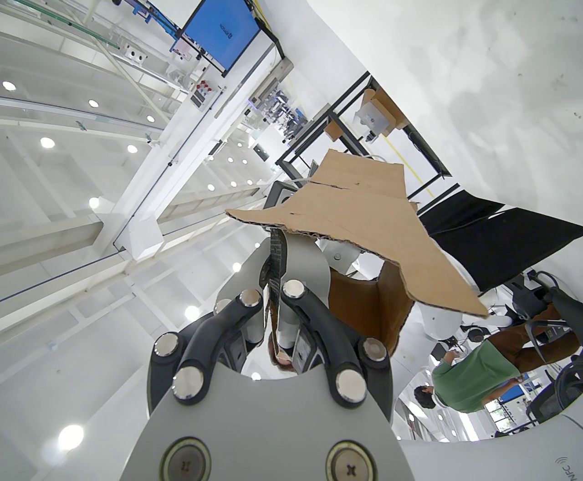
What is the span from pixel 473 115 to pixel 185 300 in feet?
15.567

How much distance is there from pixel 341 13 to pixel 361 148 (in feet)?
3.204

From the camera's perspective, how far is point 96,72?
13.759 feet

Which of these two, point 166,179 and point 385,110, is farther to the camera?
point 166,179

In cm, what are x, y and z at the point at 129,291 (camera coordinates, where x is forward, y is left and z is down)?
(397.6, 271.5, 110.3)

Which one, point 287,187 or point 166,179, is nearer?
point 287,187

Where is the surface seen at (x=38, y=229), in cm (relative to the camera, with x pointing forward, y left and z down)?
(308.8, 354.3, -1.7)

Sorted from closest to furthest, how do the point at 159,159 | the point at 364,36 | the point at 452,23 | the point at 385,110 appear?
1. the point at 452,23
2. the point at 364,36
3. the point at 385,110
4. the point at 159,159

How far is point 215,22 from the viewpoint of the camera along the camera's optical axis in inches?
123.47

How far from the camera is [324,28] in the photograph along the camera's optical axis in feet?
6.933

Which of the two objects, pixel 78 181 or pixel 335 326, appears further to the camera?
pixel 78 181

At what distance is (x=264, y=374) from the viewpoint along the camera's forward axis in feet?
12.956

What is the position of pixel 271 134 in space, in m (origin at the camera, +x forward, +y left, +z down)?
(5.701, 0.190, -2.532)

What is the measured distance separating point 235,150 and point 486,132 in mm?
6713

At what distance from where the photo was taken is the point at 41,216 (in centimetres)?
326.0

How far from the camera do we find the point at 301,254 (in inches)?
4.14

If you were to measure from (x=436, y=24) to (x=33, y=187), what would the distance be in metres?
5.174

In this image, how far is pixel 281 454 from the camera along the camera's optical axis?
4.6cm

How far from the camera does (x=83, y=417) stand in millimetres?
2807

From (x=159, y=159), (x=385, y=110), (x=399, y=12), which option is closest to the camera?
(x=399, y=12)

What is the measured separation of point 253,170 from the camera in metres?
6.445

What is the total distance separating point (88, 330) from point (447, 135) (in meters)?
4.868

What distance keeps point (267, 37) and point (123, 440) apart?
6566 mm
